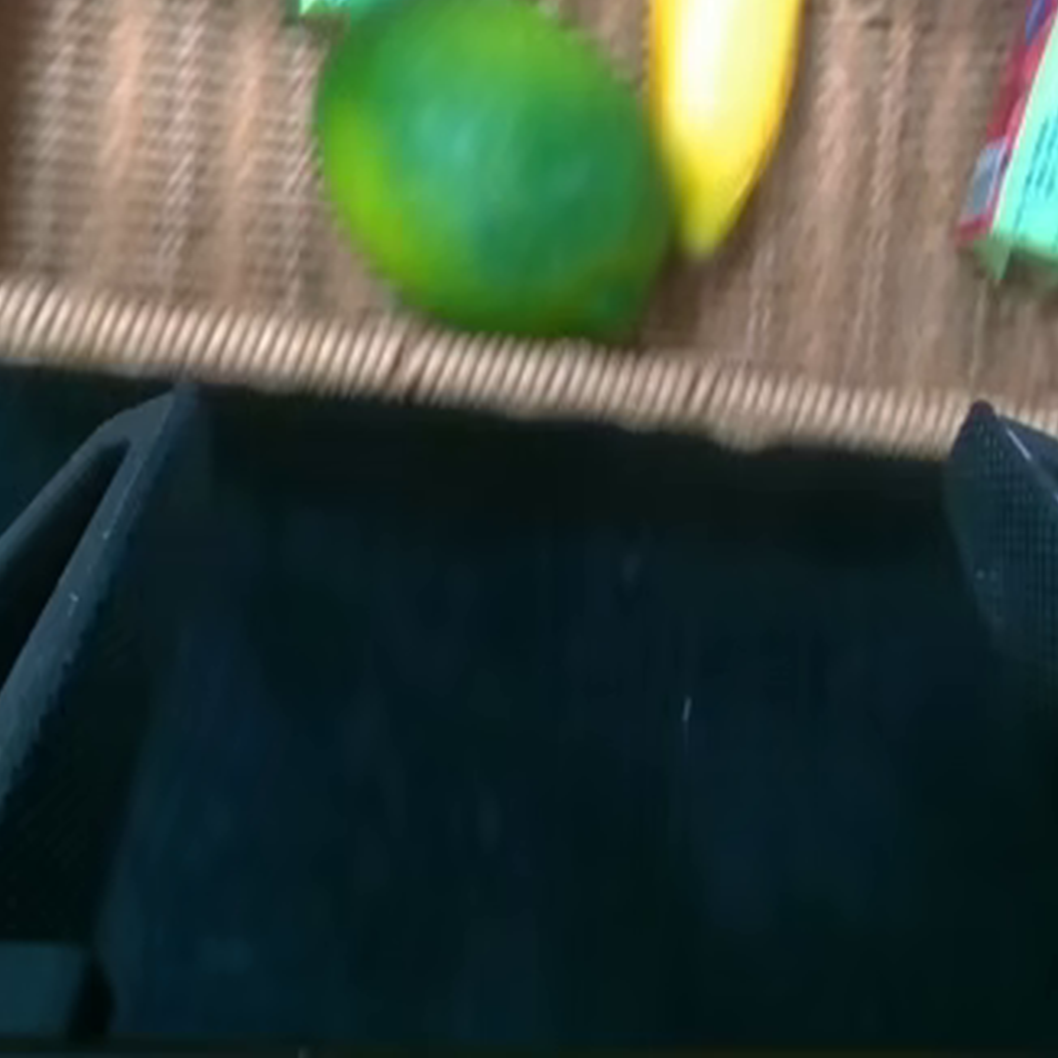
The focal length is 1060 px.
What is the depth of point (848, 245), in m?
0.26
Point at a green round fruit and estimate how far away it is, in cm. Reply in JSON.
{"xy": [488, 150], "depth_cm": 19.2}
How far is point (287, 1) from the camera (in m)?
0.26
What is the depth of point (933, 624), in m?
0.27
